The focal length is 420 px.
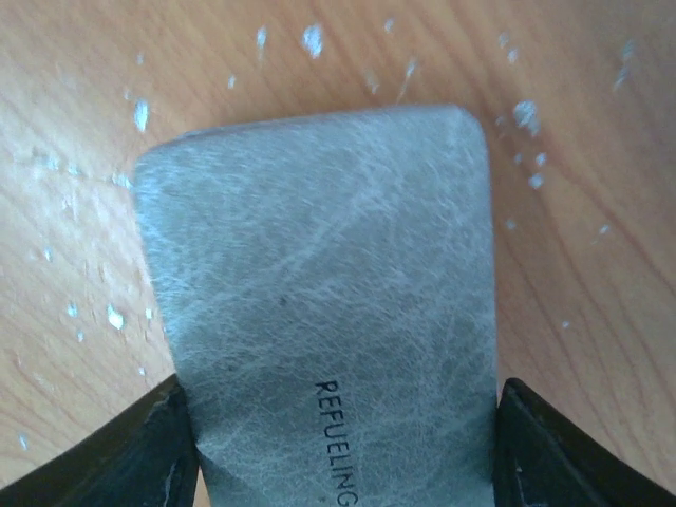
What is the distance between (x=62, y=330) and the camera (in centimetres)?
11.8

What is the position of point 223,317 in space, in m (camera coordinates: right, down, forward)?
(-0.022, 0.013, 0.078)

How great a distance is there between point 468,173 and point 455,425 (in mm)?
52

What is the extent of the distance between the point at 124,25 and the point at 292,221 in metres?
0.07

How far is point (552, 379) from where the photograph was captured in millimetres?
123

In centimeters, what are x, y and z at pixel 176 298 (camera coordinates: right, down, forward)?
(-3.0, 0.9, 7.7)

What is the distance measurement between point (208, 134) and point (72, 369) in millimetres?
92

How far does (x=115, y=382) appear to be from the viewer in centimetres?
12.3

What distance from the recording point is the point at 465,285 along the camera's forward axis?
0.260 ft

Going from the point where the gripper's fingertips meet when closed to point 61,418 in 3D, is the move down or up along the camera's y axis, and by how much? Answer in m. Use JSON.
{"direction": "down", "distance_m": 0.019}

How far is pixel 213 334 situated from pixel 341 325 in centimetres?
2.5

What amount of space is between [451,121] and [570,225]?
0.195 feet

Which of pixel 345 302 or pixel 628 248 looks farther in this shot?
pixel 628 248

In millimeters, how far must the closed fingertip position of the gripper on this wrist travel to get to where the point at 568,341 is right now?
71

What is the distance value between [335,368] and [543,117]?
0.263ft

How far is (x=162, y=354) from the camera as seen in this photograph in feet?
0.39

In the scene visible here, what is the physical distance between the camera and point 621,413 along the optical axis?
12.7 cm

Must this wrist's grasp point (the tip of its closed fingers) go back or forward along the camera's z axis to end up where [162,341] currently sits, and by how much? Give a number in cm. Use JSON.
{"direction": "forward", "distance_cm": 2.3}

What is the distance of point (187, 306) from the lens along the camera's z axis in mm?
78

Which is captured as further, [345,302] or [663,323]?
[663,323]

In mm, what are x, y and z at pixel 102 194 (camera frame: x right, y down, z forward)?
(-62, -15, 108)

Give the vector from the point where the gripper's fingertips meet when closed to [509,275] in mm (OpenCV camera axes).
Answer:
(46, -26, 19)

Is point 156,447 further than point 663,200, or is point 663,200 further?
point 663,200

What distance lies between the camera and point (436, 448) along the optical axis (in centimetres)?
8.7

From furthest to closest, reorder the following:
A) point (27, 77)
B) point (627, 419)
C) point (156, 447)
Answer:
point (627, 419) → point (27, 77) → point (156, 447)

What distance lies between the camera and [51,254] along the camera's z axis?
0.367 feet

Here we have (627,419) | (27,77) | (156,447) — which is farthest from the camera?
(627,419)
